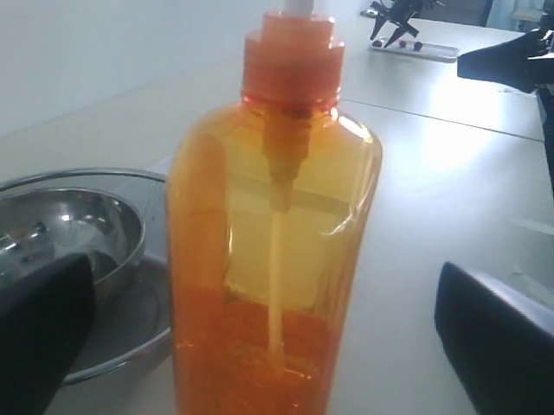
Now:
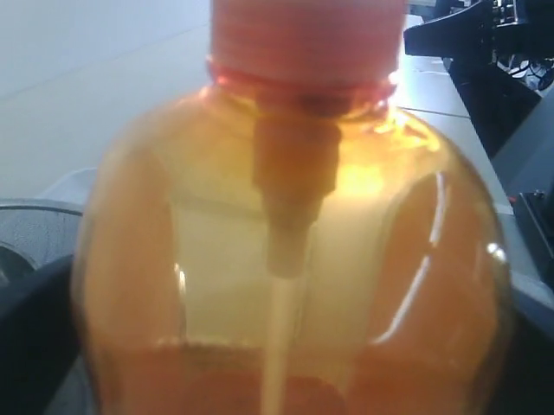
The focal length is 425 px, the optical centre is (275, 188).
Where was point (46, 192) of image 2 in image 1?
[150, 170]
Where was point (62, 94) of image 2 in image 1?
[171, 94]
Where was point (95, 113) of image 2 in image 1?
[194, 111]
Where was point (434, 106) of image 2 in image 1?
[510, 127]
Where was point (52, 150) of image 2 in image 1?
[158, 138]
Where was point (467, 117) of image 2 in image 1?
[542, 140]
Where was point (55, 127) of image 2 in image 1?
[163, 120]
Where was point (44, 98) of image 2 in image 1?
[157, 96]
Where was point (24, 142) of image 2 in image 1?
[138, 130]
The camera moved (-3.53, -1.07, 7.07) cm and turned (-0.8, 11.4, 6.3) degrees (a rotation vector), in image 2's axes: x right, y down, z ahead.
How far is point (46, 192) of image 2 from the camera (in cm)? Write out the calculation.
In image 1: (150, 170)
Lens distortion: small
Without the rotation = (150, 170) rotated by (0.8, -11.4, -6.3) degrees = (49, 182)
Shift in y = 182 - 192 = -10 px
Pixels from centre = 182 - 188 = -6 px
Depth = (focal length * move down - pixels from centre * move ahead) / shift = (425 * (-1.07) - (-6) * 7.07) / (-10) = (-454.75 - (-42.42)) / (-10) = -412.33 / (-10) = 41.2 cm
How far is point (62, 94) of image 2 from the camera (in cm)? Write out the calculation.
In image 1: (171, 94)
Lens distortion: small
Without the rotation = (171, 94) rotated by (0.8, -11.4, -6.3) degrees = (64, 98)
Shift in y = 98 - 94 = 4 px, too small to triangulate
Depth by eye ≈ 63.0 cm
